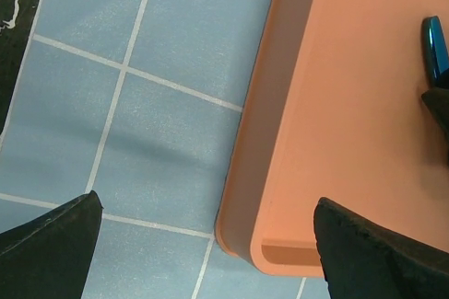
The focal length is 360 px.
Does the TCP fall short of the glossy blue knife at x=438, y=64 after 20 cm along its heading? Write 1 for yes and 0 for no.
0
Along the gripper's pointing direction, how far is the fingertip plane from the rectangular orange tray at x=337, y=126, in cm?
8 cm
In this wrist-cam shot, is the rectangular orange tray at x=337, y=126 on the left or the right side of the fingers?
right
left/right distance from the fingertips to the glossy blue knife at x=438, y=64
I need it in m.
0.16 m right
